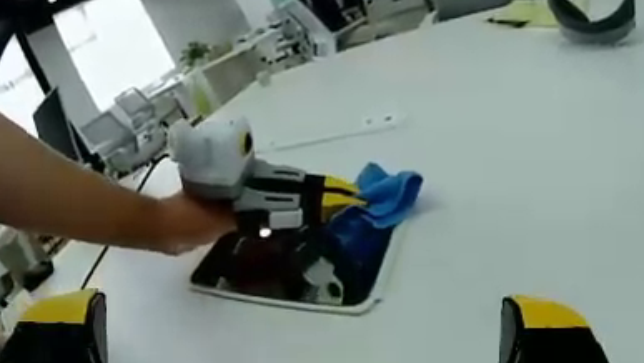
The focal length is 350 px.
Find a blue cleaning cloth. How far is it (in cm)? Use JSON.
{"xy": [390, 193], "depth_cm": 32.3}
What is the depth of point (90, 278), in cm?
48.9
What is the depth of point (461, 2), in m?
1.36
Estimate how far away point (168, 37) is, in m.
5.16
